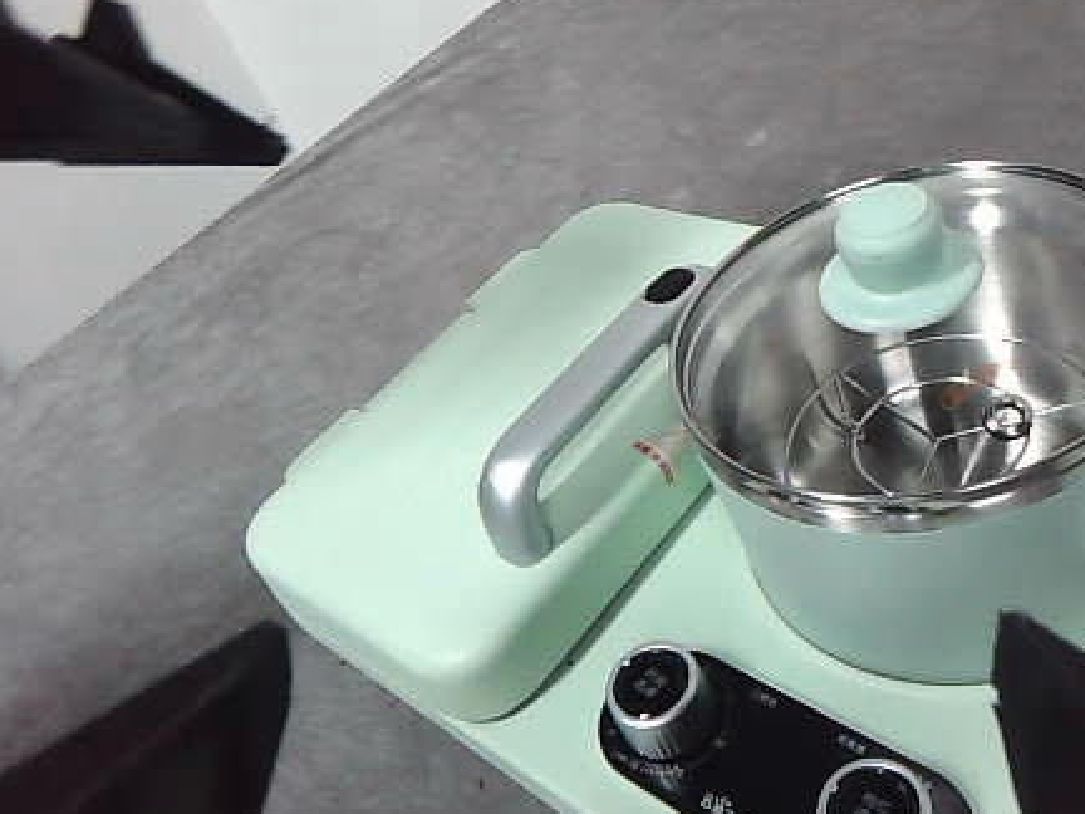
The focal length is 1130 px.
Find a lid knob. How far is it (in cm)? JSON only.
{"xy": [902, 272], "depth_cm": 32.8}
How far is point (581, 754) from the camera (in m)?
0.387
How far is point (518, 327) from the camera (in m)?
0.524
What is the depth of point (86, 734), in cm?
9.6
